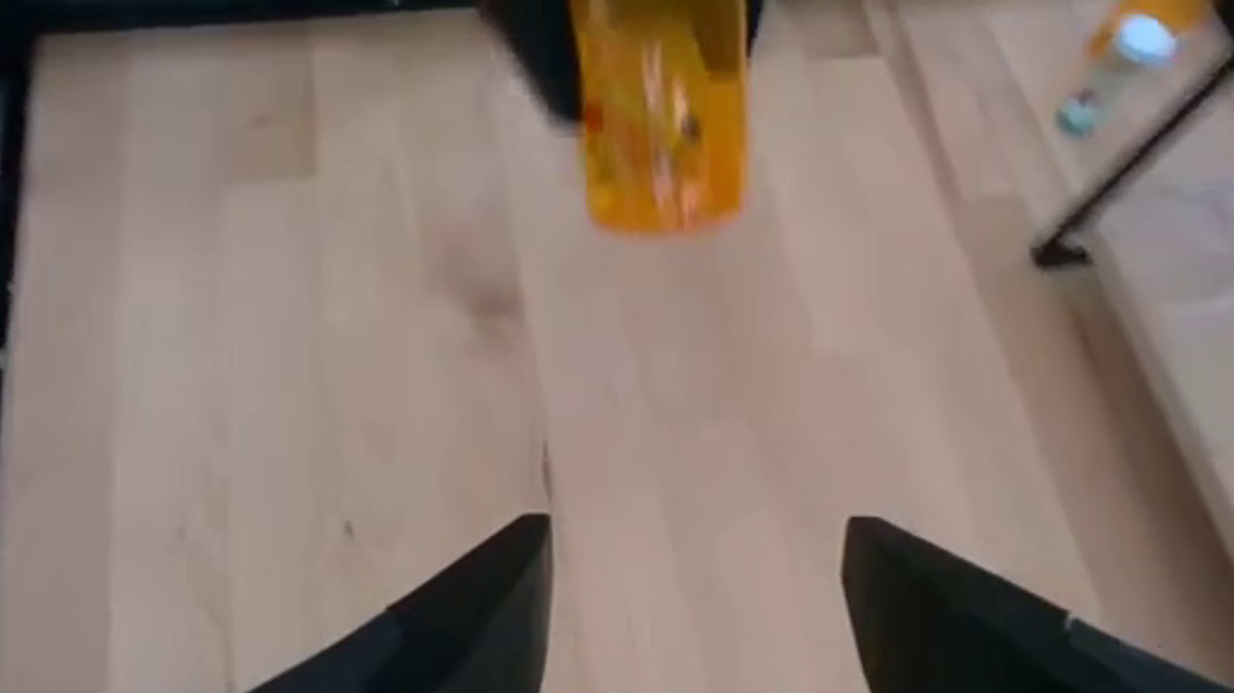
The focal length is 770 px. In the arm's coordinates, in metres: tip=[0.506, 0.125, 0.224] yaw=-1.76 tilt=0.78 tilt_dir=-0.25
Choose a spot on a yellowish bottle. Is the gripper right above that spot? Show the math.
Yellowish bottle: at (658, 46)
Where the gripper would land: (619, 685)
Error right in the image ≈ -0.003 m
Error up in the image ≈ 0.100 m
Image right, in the arm's axes = (cos(yaw), sin(yaw)) = (cos(-1.76), sin(-1.76)) = (-0.188, -0.982)
Image up, in the arm's axes = (-sin(yaw), cos(yaw)) = (0.982, -0.188)
Move = error right * image right + error up * image up = -0.003 * (-0.188, -0.982) + 0.100 * (0.982, -0.188) = (0.099, -0.016) m
New position = tip + move = (0.506, 0.125) + (0.099, -0.016) = (0.605, 0.109) m
Length of the move = sqrt(0.099^2 + (-0.016)^2) = 0.100 m
Lined up (within 0.02 m)? 0.100 >= 0.02, so no
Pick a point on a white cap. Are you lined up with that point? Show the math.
White cap: at (1144, 44)
Where the gripper would land: (619, 685)
Error right in the image ≈ 0.270 m
Error up in the image ≈ 0.311 m
Image right, in the arm's axes = (cos(yaw), sin(yaw)) = (cos(-1.76), sin(-1.76)) = (-0.188, -0.982)
Image up, in the arm's axes = (-sin(yaw), cos(yaw)) = (0.982, -0.188)
Move = error right * image right + error up * image up = 0.270 * (-0.188, -0.982) + 0.311 * (0.982, -0.188) = (0.255, -0.324) m
New position = tip + move = (0.506, 0.125) + (0.255, -0.324) = (0.761, -0.199) m
Length of the move = sqrt(0.255^2 + (-0.324)^2) = 0.412 m
Lined up (within 0.02 m)? 0.412 >= 0.02, so no
